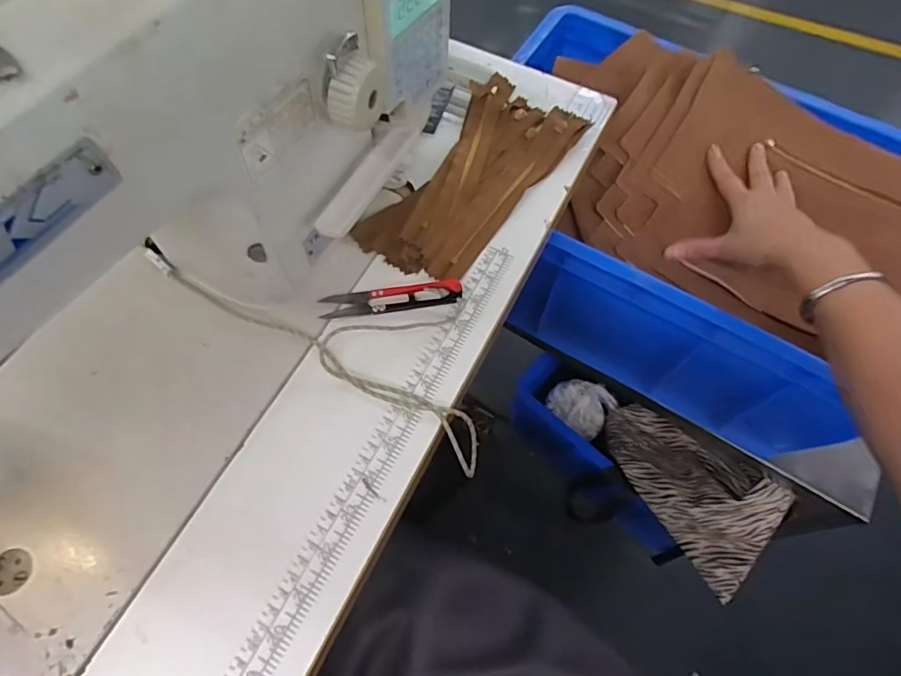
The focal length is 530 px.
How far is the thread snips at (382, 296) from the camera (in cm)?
40.3
